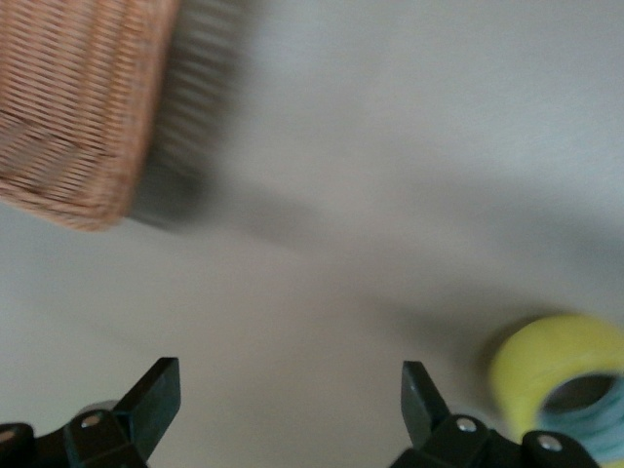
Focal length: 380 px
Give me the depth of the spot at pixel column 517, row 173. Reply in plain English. Maybe 0.261 m.
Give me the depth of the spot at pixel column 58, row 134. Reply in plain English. Maybe 0.293 m.
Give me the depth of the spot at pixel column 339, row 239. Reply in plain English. Maybe 0.294 m.
